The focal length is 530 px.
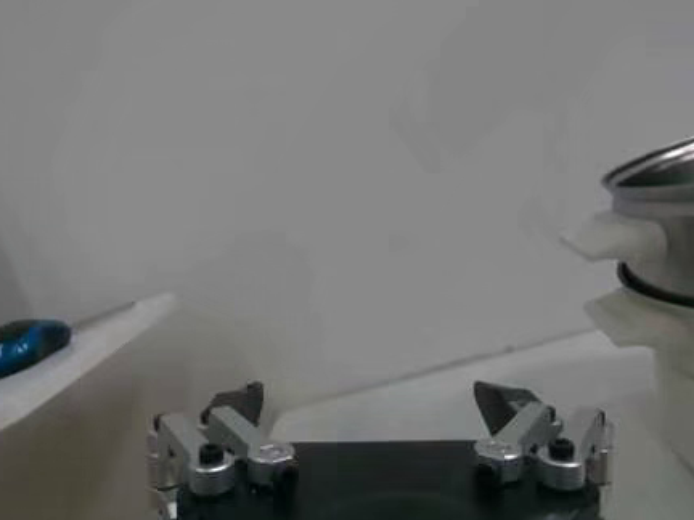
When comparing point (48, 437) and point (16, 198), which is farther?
point (48, 437)

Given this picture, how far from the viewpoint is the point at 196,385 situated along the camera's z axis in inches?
29.47

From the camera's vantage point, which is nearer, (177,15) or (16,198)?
(177,15)

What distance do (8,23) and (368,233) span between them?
0.537 meters

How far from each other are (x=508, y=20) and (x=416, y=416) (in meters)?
0.471

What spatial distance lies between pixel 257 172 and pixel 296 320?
202 millimetres

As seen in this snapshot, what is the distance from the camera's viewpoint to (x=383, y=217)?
0.679 metres

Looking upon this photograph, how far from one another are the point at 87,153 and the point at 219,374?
0.347 metres

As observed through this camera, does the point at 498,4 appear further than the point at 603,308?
Yes

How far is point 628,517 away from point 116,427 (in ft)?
2.242

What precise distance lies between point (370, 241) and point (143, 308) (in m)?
0.287

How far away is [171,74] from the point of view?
26.35 inches

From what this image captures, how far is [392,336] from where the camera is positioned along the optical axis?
70.9 cm

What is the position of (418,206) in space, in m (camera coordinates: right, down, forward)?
(0.090, -0.067, 0.673)

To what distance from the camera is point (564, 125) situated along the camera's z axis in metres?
0.641

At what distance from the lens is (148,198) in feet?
2.298

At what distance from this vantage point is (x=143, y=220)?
707mm

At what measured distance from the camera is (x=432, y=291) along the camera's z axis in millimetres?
693

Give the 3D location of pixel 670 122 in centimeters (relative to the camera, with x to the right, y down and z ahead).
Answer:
(38.1, -16.1, 63.0)

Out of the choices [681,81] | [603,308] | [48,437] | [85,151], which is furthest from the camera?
[48,437]

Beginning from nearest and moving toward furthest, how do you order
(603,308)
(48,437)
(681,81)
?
1. (603,308)
2. (681,81)
3. (48,437)

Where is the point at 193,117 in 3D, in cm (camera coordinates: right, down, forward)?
(-19.6, -18.1, 67.6)

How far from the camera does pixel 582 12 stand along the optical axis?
2.026 ft
